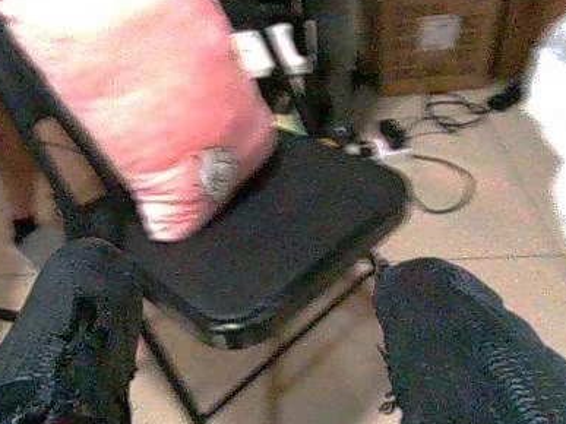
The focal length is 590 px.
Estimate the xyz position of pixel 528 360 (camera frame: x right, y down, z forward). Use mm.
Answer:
(27, 17, 70)

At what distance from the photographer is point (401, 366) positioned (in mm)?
91

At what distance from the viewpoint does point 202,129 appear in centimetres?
72.2

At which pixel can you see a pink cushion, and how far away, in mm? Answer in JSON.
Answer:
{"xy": [141, 63], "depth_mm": 682}

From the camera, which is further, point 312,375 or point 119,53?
point 312,375

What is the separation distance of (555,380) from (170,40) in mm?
687

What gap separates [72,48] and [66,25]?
0.026 m

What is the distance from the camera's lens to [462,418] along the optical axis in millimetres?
71

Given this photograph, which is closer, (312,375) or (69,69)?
(69,69)

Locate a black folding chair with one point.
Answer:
(258, 225)

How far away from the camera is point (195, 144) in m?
0.720

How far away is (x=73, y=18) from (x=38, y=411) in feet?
2.202

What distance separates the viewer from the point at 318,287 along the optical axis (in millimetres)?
749

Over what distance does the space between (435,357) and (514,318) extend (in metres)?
0.016

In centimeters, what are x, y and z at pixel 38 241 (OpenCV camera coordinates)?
(-60.5, 7.4, 139.6)

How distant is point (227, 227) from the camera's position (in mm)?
774

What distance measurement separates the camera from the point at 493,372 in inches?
2.75

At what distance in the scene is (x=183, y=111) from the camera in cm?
70.8
